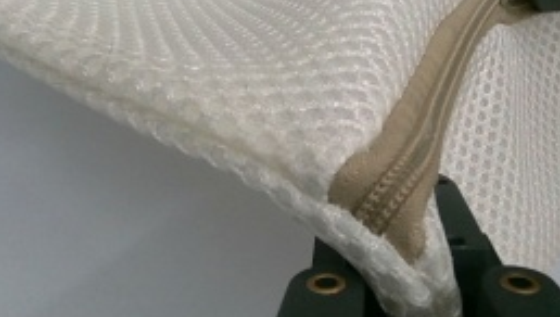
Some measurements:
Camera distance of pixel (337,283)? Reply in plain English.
Approximately 7.0 centimetres.
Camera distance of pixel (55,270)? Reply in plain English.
Approximately 12.5 centimetres.
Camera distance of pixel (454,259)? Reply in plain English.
Approximately 7.2 centimetres.
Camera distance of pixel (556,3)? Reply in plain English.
Approximately 13.8 centimetres.
